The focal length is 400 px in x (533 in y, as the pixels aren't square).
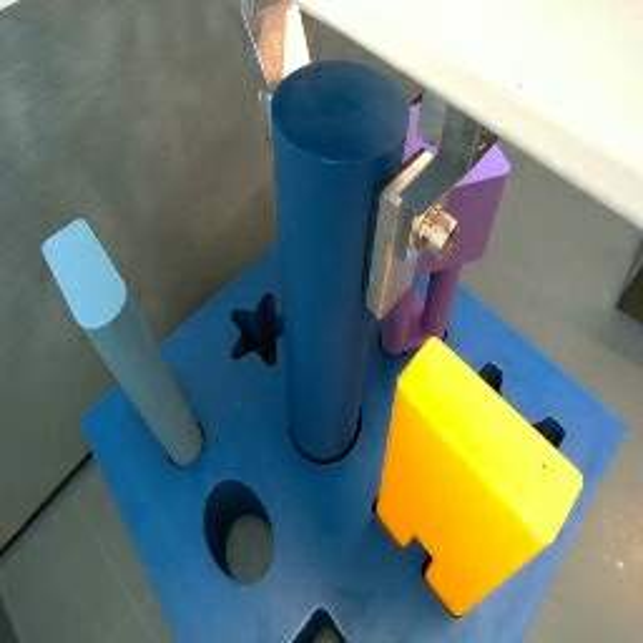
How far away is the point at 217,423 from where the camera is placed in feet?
0.777

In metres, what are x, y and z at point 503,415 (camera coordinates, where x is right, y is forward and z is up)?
(0.057, 0.118, -0.021)

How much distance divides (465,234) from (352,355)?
2.74 inches

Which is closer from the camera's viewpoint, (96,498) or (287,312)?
(287,312)

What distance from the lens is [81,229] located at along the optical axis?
6.72 inches

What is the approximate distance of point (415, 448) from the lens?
0.442 ft

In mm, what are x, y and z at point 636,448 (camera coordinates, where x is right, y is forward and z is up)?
(218, 263, -63)

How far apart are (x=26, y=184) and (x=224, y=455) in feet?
0.636

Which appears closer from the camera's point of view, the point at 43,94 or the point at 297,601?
the point at 297,601

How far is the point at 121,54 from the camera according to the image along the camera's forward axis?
292 millimetres

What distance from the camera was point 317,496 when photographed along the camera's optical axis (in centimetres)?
21.3

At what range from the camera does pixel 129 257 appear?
0.294m

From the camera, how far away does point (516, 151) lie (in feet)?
1.349

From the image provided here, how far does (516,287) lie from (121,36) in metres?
0.347

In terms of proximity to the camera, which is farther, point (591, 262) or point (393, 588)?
point (591, 262)

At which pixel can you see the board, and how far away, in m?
[164,503], 0.216 m

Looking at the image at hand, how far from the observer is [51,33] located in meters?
0.270

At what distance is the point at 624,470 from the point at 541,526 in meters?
0.213
